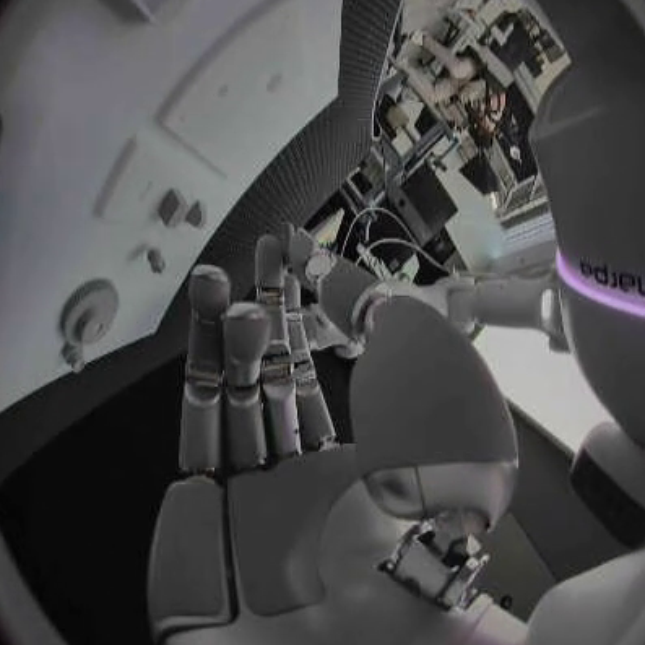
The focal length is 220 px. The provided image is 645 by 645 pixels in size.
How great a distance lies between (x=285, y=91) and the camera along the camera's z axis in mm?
164

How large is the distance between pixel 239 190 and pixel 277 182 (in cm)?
8.4

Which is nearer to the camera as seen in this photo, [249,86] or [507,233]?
[249,86]

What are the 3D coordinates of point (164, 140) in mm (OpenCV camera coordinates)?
(-115, -103, 113)

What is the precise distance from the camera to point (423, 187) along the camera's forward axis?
106.0 cm

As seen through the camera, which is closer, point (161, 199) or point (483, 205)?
point (161, 199)

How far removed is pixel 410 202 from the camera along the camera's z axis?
3.524ft

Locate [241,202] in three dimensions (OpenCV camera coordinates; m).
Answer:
(-0.111, -0.130, 0.269)

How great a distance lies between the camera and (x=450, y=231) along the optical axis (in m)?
2.70

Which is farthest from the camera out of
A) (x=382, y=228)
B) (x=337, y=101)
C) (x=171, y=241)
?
(x=382, y=228)

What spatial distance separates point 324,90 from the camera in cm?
20.4

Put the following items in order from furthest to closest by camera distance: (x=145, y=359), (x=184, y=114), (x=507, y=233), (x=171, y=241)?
(x=507, y=233), (x=145, y=359), (x=171, y=241), (x=184, y=114)

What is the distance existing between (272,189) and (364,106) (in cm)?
20.4

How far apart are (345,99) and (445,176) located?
3.12 m

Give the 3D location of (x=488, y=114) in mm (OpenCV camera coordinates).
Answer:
(1787, -1859, 1541)

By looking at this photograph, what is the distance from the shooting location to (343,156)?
0.43 metres

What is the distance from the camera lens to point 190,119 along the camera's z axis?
0.387 ft

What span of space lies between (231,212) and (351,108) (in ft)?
0.75

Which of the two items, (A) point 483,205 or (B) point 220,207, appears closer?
(B) point 220,207

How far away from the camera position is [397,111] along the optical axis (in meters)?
0.97

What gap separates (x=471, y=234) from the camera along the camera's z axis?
103.84 inches

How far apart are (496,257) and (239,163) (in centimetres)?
382.3

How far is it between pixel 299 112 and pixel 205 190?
5.05 inches
